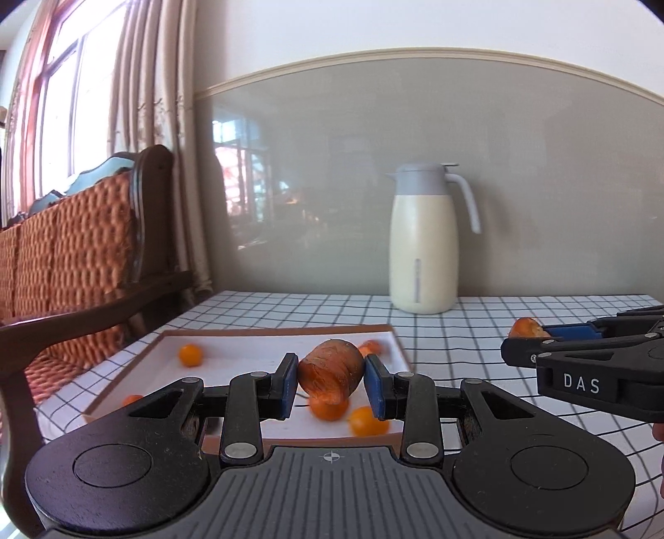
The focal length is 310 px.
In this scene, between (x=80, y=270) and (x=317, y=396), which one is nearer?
(x=317, y=396)

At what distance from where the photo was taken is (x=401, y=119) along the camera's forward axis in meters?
0.597

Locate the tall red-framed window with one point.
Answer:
[62,104]

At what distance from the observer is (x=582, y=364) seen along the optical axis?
9.3 centimetres

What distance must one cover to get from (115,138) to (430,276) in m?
0.956

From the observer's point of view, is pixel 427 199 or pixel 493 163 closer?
pixel 427 199

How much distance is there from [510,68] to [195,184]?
83.2 cm

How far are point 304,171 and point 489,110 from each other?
45.1 centimetres

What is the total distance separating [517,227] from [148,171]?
86.7 cm

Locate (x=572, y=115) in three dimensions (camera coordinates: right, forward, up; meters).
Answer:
(0.564, 0.476, 0.400)

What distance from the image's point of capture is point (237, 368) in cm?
39.7

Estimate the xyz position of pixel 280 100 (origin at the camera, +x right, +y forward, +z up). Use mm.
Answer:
(-125, 650, 450)

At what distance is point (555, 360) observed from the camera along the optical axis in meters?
0.108

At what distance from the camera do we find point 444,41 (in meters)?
0.522

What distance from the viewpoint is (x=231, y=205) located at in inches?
29.64

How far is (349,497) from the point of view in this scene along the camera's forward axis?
47 millimetres

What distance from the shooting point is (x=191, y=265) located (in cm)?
77.1

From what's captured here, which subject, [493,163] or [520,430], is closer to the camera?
[520,430]
